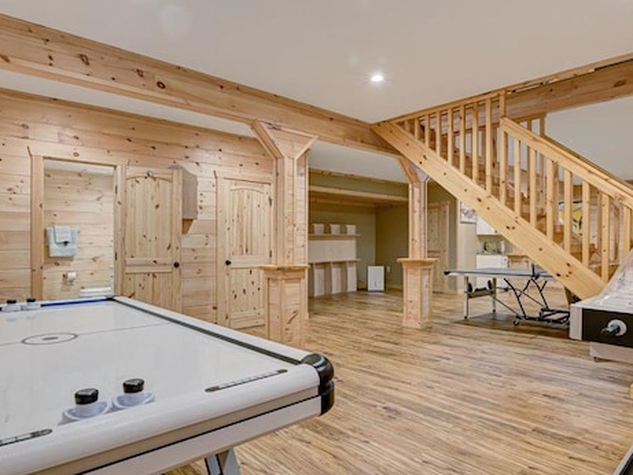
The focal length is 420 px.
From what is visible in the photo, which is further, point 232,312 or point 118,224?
point 232,312

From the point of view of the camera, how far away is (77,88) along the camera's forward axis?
372cm

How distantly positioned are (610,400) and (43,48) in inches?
176

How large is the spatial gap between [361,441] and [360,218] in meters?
8.32

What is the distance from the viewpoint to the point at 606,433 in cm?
238

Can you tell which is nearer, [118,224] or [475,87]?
[475,87]

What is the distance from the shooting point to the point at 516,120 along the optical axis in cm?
425

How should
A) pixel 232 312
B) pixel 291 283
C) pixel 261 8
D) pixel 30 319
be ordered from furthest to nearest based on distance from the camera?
pixel 232 312 > pixel 291 283 > pixel 261 8 > pixel 30 319

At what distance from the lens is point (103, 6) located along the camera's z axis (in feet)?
7.97

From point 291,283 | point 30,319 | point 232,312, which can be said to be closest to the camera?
point 30,319

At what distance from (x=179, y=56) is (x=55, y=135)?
5.81 ft

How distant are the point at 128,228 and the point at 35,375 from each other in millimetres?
3599

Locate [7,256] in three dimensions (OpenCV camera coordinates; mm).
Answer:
(-2749, 167, 3727)

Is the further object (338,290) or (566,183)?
(338,290)

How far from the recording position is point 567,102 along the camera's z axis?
3836 mm

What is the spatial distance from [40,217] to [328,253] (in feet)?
19.4

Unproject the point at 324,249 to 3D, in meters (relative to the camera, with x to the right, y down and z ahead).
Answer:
(0.18, 0.26, 8.96)

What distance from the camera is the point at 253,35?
2.79 meters

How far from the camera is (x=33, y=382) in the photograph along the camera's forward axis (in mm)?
1013

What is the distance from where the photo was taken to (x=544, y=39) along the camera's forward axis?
2.80 meters

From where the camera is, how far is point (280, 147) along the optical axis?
4.10 m

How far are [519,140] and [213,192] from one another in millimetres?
3385

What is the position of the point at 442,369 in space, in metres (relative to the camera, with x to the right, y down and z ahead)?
(1.11, 1.17, 3.62)
